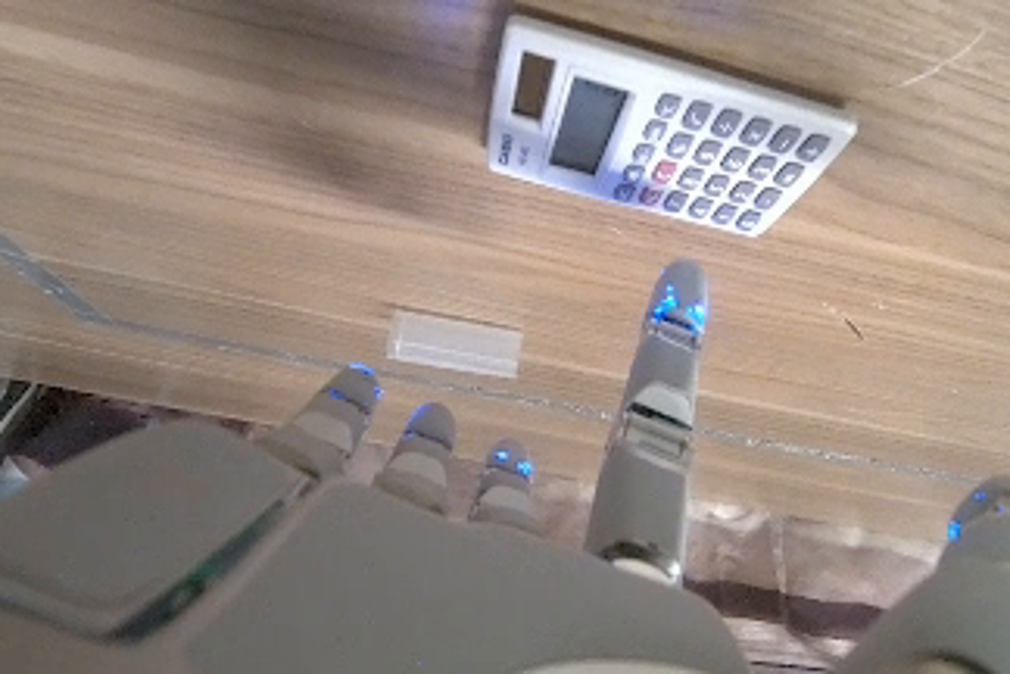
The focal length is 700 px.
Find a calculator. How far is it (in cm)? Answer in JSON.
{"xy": [631, 129], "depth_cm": 17.0}
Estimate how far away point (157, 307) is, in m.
0.38
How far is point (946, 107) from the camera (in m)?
0.16
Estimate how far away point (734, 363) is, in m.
0.34
